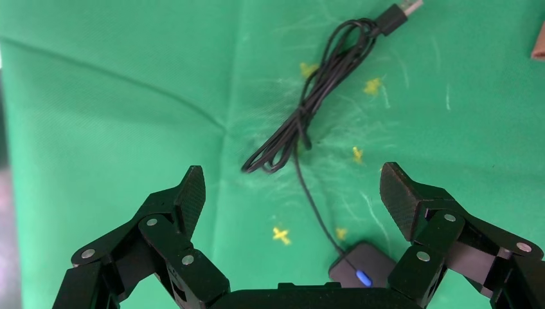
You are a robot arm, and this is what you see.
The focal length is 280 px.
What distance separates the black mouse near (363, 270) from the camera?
10.3 in.

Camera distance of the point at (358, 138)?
9.2 in.

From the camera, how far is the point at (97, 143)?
8.4 in.

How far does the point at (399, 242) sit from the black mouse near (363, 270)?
1.8 in.

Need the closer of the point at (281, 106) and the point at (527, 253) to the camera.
The point at (527, 253).

